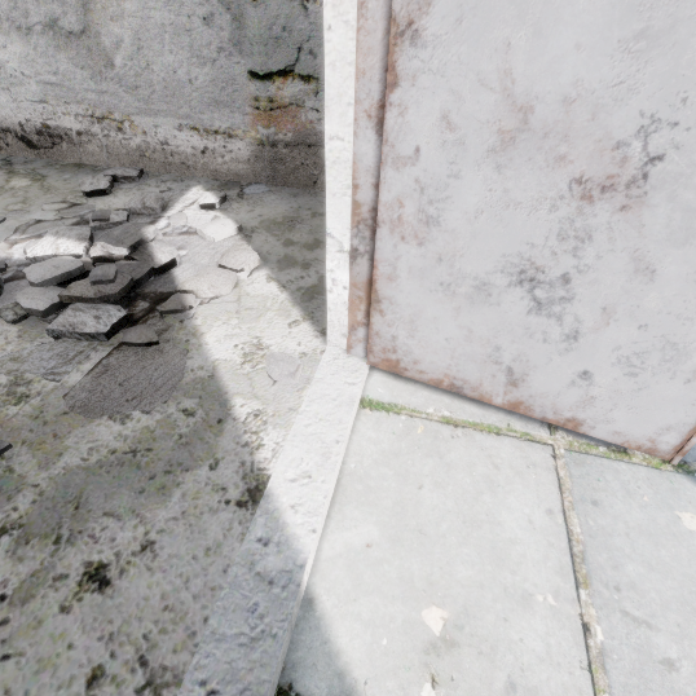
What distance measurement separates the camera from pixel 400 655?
115cm

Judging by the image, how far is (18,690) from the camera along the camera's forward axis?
1.00m

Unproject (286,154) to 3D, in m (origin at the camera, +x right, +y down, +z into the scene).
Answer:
(-0.48, -1.53, 3.16)

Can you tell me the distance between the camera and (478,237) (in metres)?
1.26

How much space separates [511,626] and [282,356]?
1.21 m

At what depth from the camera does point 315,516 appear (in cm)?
132

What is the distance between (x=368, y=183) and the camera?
1332mm

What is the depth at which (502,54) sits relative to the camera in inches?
37.7

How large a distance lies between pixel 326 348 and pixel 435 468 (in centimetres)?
69

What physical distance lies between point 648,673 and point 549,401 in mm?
768

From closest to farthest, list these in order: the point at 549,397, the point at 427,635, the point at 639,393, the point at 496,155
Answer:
the point at 496,155
the point at 427,635
the point at 639,393
the point at 549,397

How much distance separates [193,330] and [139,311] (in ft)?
1.08

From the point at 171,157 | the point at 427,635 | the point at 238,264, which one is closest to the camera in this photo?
the point at 427,635

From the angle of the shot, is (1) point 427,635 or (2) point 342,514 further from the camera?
(2) point 342,514

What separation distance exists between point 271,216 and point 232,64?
1.12 m

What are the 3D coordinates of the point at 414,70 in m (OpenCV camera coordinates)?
(0.18, -0.74, 1.05)

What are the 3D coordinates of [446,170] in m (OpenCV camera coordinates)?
(0.29, -0.52, 1.18)

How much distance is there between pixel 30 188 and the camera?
3.20m

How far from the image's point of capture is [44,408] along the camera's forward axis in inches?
63.0

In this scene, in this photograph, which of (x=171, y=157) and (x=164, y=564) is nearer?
(x=164, y=564)

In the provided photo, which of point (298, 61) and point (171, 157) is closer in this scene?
point (298, 61)

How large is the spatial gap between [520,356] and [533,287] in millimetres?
283

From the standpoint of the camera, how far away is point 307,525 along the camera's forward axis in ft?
4.25
